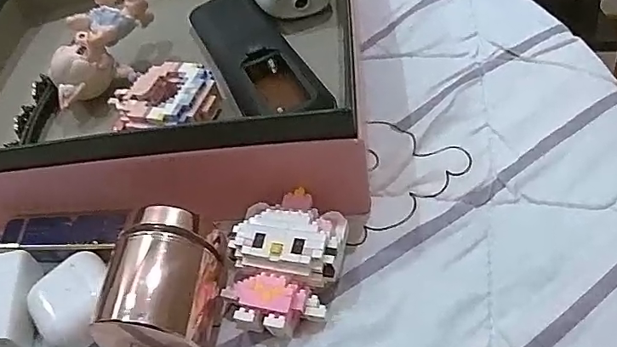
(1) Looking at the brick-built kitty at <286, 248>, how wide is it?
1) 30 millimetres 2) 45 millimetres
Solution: 2
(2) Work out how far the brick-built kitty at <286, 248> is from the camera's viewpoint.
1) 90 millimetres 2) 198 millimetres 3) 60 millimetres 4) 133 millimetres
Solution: 2
